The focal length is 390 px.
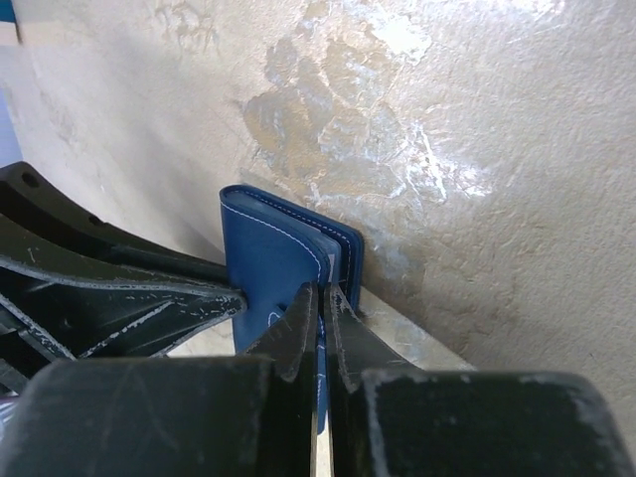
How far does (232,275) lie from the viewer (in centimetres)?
19.7

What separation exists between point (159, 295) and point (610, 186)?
0.578 ft

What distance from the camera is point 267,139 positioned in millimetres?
166

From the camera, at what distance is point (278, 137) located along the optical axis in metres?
0.161

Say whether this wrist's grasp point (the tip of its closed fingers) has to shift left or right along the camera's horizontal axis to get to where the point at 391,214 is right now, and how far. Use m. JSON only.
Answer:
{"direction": "right", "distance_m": 0.024}

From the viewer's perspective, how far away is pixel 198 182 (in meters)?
0.219

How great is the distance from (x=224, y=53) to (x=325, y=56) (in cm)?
5.9

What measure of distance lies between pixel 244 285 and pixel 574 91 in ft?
0.498

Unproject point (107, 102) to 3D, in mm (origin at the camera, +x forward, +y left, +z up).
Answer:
(269, 151, 98)

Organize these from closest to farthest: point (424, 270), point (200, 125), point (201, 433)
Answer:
point (201, 433)
point (424, 270)
point (200, 125)

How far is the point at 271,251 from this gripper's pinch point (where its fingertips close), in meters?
0.030

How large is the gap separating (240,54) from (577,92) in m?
0.124

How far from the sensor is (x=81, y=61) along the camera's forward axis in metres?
0.274

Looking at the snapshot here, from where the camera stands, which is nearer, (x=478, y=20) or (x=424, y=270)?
(x=478, y=20)

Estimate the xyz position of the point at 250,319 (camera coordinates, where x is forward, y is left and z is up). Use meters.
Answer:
(0.200, 0.038, -0.038)

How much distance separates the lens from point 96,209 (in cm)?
37.1

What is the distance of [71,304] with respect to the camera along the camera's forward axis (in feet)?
0.567

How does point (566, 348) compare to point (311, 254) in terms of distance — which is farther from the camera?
point (311, 254)

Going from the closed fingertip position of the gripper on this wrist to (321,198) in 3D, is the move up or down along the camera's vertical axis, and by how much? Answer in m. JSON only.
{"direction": "up", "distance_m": 0.036}

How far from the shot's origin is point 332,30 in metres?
0.125

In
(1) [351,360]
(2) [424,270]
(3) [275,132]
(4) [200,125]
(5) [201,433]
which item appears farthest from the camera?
(4) [200,125]

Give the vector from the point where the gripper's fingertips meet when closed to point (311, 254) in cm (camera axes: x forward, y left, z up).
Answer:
(-0.3, 0.4, 1.4)

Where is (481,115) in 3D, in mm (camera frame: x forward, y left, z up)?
(103, -41, 34)

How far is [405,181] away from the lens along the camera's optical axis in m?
0.126

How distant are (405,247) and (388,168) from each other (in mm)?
28

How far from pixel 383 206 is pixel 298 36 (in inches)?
2.61

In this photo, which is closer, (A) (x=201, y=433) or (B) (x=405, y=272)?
(A) (x=201, y=433)
